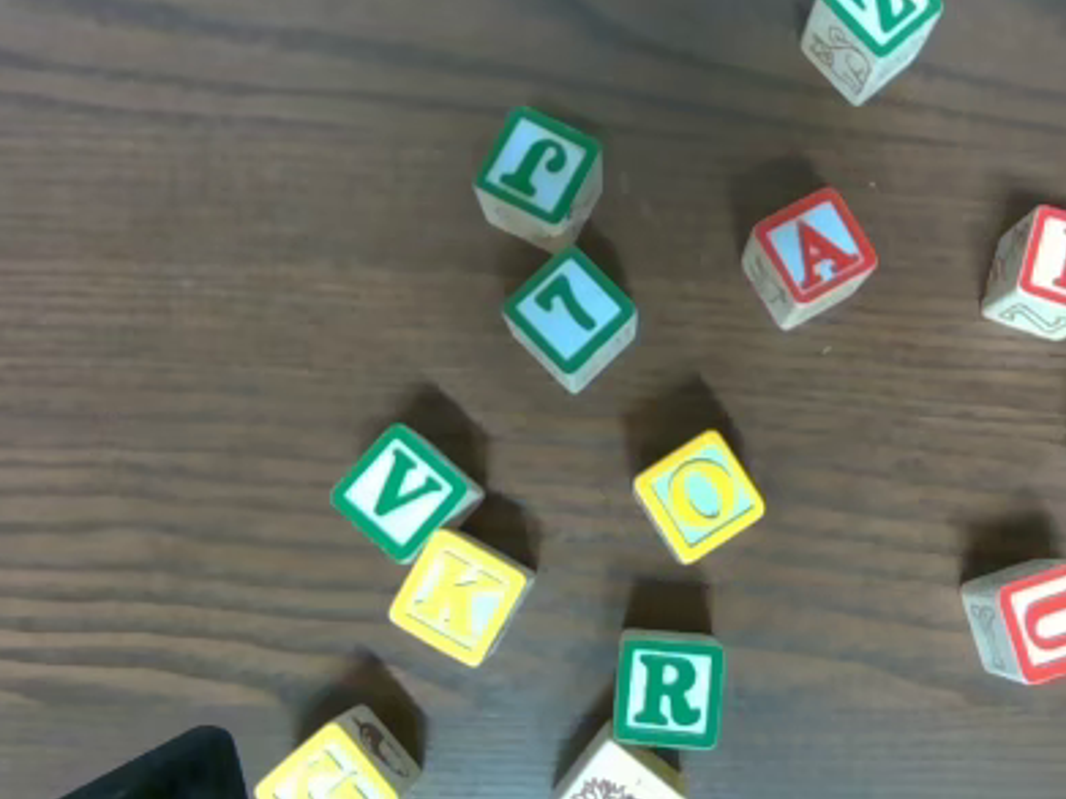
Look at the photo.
Question: If the red-framed cube at (x=811, y=260) slides right in the image, does the sideways gap between it and the pineapple-picture cube at (x=622, y=792) get smaller?
Answer: No.

Question: In top-left-origin pixel coordinates, is the y of the yellow cube at (x=696, y=492) minus the y of the pineapple-picture cube at (x=622, y=792) positive or negative?
Answer: Negative.

Question: If the pineapple-picture cube at (x=622, y=792) and the red-framed cube at (x=811, y=260) were accidentally swapped, on which side of the red-framed cube at (x=811, y=260) would the pineapple-picture cube at (x=622, y=792) then be, left or right?
Answer: Right.

